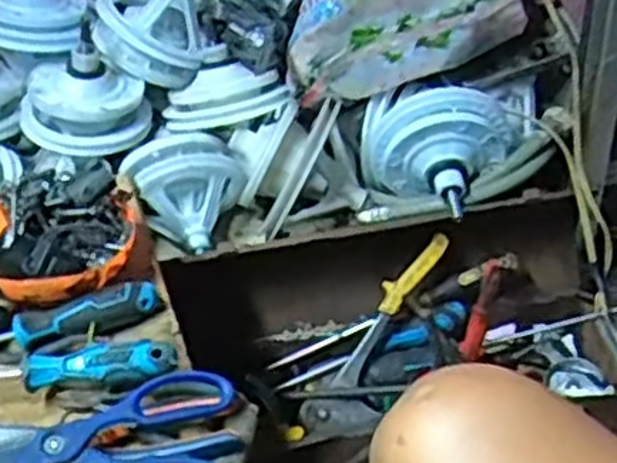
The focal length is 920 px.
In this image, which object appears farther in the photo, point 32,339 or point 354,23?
point 354,23

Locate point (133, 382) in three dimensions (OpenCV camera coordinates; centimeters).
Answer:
(-12.6, 10.9, 65.5)

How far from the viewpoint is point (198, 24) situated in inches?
40.81

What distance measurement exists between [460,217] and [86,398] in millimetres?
446

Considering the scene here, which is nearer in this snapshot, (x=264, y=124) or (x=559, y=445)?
(x=559, y=445)

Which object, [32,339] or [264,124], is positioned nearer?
[32,339]

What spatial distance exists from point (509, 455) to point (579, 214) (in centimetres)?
53.4

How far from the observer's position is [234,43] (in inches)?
40.09

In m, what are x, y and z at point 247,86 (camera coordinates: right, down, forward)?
(-0.067, -0.159, 1.002)

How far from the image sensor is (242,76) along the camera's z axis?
1004 mm

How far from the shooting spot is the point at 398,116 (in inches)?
37.08

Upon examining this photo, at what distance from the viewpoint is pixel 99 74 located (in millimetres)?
988

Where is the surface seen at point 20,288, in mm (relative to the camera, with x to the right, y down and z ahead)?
(-225, 44, 707)

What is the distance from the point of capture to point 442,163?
94.4 cm

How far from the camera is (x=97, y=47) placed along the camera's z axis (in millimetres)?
1015

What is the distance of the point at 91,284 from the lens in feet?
2.354

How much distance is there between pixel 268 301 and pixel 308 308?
0.044 metres

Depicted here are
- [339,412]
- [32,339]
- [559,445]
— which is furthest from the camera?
[339,412]

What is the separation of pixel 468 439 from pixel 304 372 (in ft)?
1.837

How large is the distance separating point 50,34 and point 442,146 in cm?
43.5

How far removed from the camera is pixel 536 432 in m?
0.471

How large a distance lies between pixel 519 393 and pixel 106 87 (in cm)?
65.1

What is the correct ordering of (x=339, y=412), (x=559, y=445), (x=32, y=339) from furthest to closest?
(x=339, y=412) → (x=32, y=339) → (x=559, y=445)
